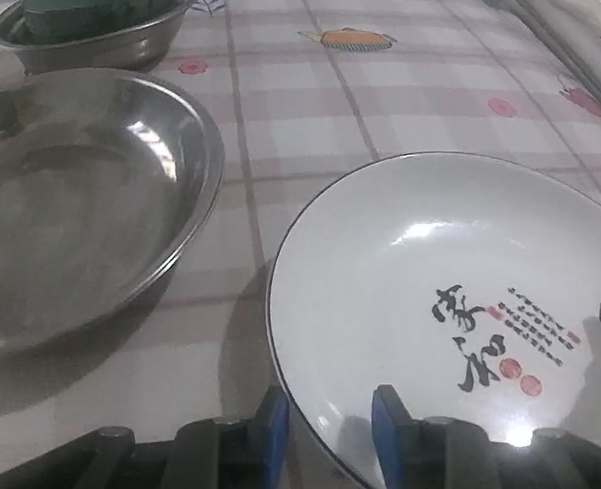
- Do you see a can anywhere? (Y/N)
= N
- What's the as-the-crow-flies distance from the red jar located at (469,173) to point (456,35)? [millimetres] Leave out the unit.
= no red jar visible
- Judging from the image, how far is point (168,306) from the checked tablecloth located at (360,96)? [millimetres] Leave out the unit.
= 205
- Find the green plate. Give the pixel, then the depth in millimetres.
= no green plate visible
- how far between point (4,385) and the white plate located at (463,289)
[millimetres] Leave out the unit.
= 200
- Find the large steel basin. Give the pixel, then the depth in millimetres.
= (35,214), 248 mm
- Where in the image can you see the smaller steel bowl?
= (97,39)
